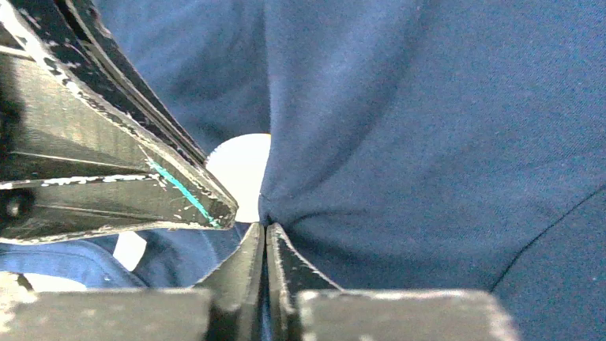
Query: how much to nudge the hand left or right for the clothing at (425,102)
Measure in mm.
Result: 67 millimetres to the right
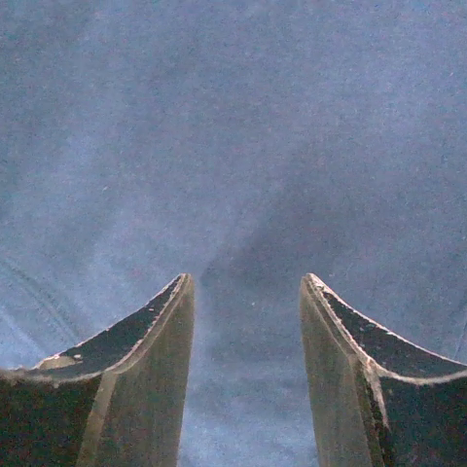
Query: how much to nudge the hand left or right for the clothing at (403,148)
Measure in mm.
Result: 62 millimetres to the right
